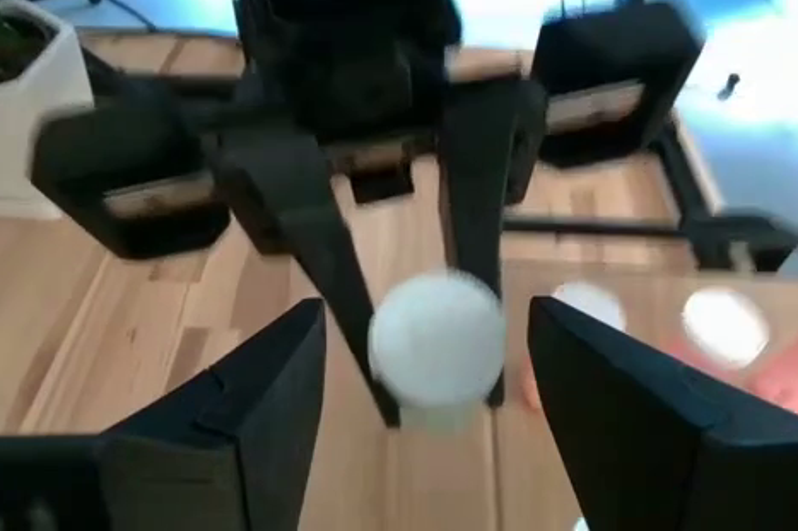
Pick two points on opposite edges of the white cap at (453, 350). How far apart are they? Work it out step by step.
Real size ≈ 2.6 cm
Endpoints: (369, 350), (503, 350)
Size in the image = 503 - 369 = 134 px
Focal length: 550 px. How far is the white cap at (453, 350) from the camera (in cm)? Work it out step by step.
Depth = focal length * real size / size in the image = 550 * 2.6 / 134 = 10.7 cm
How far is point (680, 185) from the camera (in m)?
0.506
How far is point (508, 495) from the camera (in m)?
0.342
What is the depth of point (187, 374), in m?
0.394
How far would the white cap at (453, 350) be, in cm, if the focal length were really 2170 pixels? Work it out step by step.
Depth = focal length * real size / size in the image = 2170 * 2.6 / 134 = 42.1 cm
